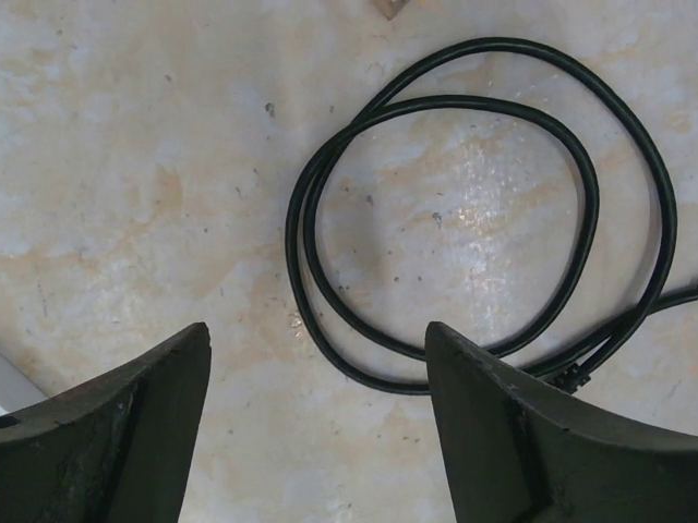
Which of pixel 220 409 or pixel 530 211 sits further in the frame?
pixel 220 409

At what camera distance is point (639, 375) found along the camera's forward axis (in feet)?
0.726

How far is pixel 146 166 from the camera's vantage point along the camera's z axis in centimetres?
20.1

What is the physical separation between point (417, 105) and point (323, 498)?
7.65 inches

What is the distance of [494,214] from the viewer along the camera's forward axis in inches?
8.07

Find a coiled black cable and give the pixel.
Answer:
(591, 207)

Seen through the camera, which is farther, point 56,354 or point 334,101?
point 56,354

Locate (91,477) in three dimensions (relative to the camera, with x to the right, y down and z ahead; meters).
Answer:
(-0.040, 0.033, 0.070)

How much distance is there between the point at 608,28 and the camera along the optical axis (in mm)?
188

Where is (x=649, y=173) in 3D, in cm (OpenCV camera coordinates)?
(12.5, -3.7, 20.1)

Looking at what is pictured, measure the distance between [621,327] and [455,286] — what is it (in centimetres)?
7.5

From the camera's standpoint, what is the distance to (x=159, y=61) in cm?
19.1

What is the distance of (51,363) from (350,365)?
0.146 meters

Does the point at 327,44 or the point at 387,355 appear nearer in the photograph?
the point at 327,44

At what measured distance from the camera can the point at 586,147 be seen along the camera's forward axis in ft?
0.650

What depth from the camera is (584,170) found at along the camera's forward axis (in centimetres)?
19.5

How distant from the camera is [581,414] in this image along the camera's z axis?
7.9 cm

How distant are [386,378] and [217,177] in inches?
4.73
